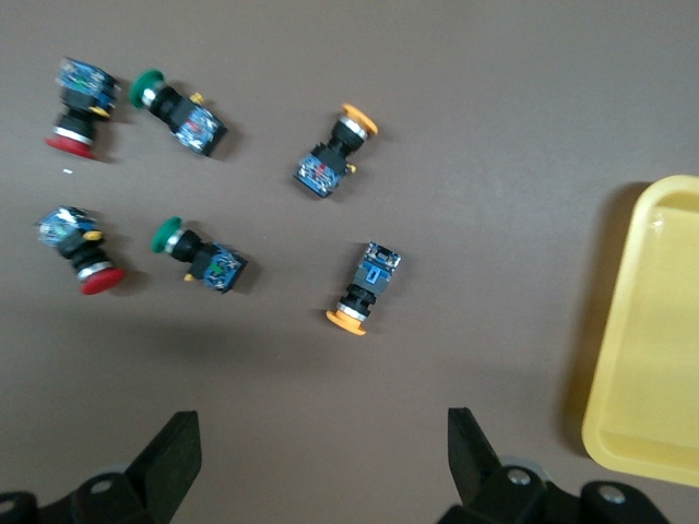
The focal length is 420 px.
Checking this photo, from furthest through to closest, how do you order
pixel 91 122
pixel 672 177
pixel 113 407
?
pixel 113 407 → pixel 91 122 → pixel 672 177

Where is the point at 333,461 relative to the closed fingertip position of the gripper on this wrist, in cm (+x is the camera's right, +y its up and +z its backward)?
(-0.7, -13.2, -24.4)

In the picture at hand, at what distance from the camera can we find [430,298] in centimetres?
39.3

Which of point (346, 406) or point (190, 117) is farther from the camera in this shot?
point (346, 406)

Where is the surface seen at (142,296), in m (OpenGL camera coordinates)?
(-0.201, -0.031, -0.403)

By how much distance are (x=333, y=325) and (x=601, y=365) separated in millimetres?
238

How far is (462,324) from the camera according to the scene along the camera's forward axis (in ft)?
1.290

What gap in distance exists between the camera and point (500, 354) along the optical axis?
1.290ft

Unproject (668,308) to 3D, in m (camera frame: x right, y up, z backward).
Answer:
(0.289, -0.041, -0.382)

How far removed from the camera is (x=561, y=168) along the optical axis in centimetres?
37.9

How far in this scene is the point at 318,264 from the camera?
0.395 m

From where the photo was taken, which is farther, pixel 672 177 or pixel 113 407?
pixel 113 407

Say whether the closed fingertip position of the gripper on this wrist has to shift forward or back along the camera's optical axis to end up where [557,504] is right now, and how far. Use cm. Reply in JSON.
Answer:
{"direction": "back", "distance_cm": 6.4}

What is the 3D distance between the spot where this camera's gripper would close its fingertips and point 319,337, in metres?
0.237

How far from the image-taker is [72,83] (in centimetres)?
35.8

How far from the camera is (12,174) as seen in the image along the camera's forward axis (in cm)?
40.0

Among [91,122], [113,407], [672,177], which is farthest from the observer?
[113,407]

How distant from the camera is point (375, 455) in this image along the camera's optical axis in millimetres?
406

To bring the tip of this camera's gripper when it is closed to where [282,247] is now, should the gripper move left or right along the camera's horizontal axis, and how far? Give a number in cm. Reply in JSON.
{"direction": "left", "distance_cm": 5.4}

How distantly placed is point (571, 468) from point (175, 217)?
436 millimetres

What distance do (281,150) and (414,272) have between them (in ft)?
0.547

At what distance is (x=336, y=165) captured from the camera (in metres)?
0.358

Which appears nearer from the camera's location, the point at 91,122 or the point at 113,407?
the point at 91,122

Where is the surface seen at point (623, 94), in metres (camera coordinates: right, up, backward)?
(0.241, 0.151, -0.372)

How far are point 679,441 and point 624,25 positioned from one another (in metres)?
0.382

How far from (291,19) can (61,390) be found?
41.8cm

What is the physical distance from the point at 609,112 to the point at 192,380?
18.04 inches
